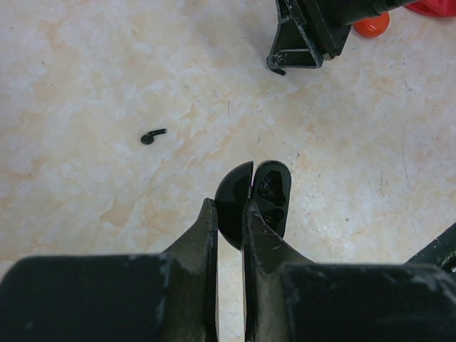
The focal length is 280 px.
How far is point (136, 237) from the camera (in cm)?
31.8
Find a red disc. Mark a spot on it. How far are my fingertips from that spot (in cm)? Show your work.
Where the fingertips would meet: pixel (233, 207), depth ≈ 14.9 cm
Red disc: pixel (369, 28), depth ≈ 38.1 cm
Forward = object depth - fingertip depth = 38.1 - 14.9 = 23.2 cm
Right of the fingertips ≈ 18.9 cm
Down from the fingertips ≈ -21.7 cm
Total distance = √(forward² + right² + down²) = √(23.2² + 18.9² + (-21.7)²) = 37.0 cm
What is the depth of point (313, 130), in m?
0.363
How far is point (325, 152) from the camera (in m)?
0.360
